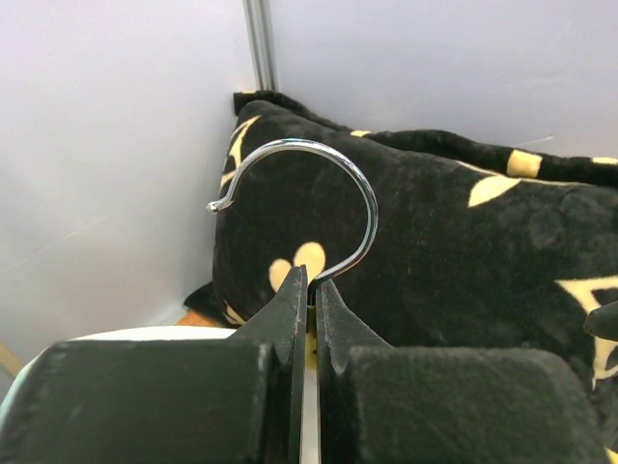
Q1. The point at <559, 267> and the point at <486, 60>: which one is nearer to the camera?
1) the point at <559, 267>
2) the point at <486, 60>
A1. 1)

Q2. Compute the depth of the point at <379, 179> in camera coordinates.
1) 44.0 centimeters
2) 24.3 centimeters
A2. 1)

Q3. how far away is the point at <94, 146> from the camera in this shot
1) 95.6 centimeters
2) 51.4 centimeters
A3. 2)

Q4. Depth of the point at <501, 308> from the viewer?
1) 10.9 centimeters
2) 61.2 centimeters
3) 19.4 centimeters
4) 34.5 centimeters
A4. 4)

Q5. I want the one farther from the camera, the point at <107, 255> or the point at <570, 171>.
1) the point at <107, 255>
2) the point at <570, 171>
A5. 1)

